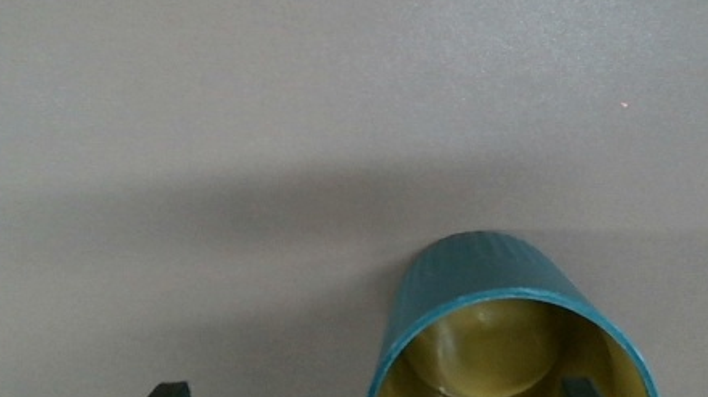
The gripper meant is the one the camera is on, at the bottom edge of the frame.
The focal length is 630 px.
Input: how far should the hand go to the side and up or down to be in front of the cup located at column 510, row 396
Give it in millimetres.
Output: 51 mm to the right, 49 mm down
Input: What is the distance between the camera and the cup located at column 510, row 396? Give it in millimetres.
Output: 262 mm
